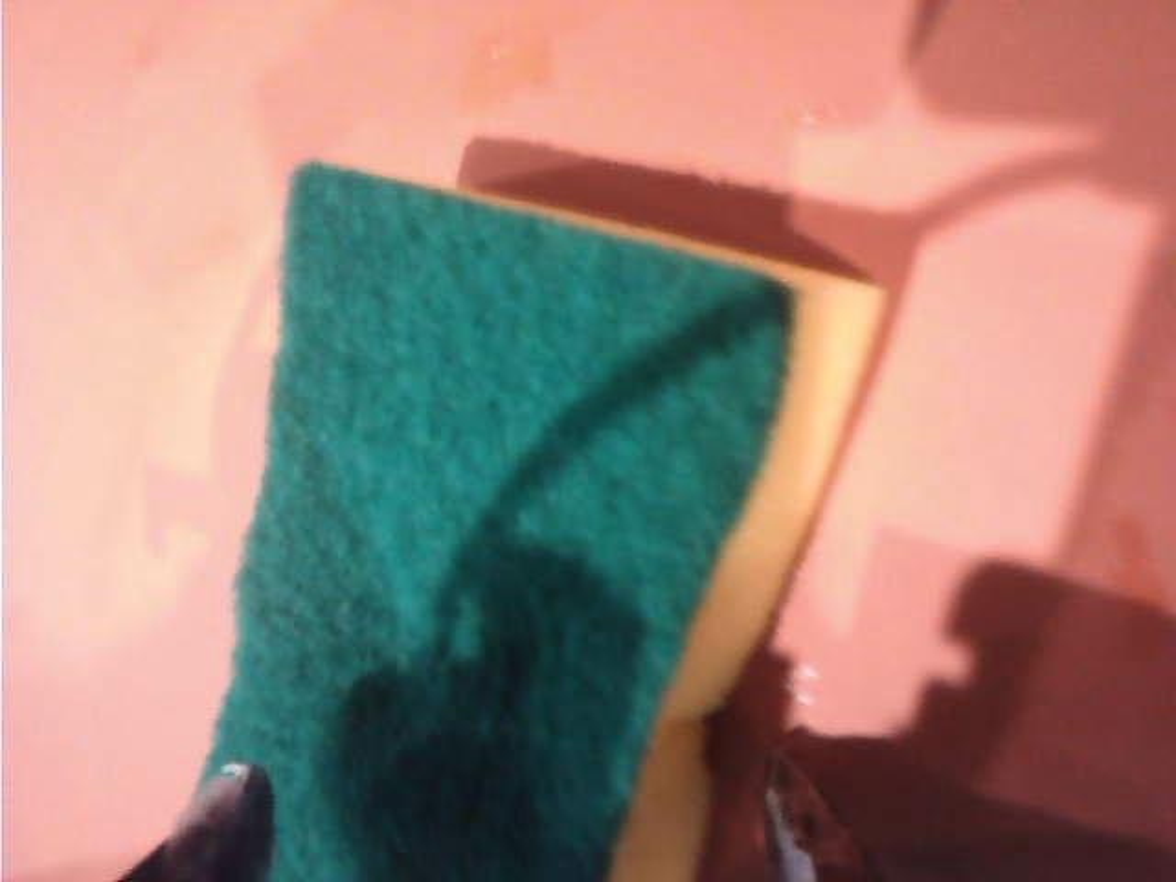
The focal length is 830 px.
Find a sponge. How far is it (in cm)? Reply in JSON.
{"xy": [517, 533], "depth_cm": 9.3}
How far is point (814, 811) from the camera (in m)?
0.092
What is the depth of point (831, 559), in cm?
10.1
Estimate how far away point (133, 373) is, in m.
0.180
